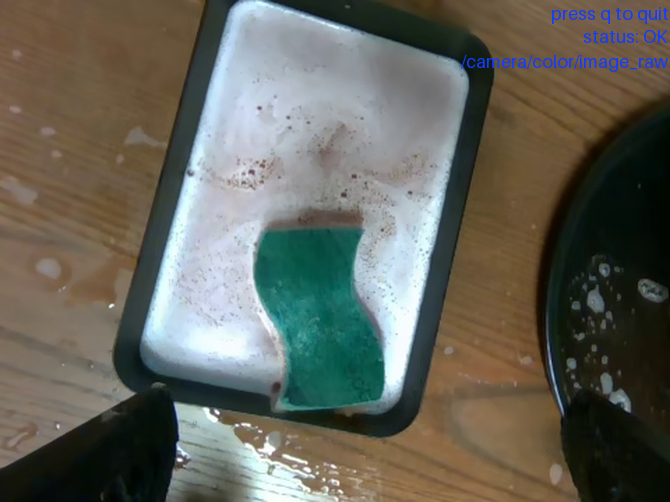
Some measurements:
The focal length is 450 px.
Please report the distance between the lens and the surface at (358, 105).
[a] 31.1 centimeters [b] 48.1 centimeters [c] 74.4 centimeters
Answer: [a] 31.1 centimeters
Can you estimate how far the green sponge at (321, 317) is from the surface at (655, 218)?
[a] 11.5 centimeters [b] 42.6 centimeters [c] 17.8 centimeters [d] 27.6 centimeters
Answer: [d] 27.6 centimeters
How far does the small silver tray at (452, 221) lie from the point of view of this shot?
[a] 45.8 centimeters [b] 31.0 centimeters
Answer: [b] 31.0 centimeters
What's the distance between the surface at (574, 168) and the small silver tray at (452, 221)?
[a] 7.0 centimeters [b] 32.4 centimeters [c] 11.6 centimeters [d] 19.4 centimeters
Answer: [c] 11.6 centimeters
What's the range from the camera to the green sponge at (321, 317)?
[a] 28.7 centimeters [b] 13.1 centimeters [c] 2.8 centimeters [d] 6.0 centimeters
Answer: [a] 28.7 centimeters
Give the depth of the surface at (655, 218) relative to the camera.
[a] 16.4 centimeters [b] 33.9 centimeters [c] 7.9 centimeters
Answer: [b] 33.9 centimeters
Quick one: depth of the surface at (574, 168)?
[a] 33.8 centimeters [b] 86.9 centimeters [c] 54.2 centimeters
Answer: [a] 33.8 centimeters
